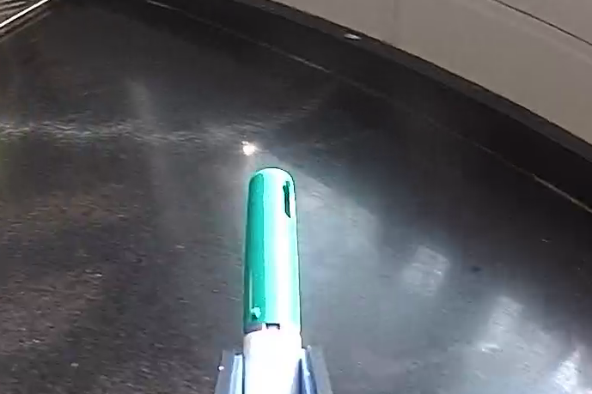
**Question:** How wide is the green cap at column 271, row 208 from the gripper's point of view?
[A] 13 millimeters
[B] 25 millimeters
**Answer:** [A]

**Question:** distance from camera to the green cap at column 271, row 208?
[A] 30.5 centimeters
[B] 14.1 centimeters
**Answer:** [B]

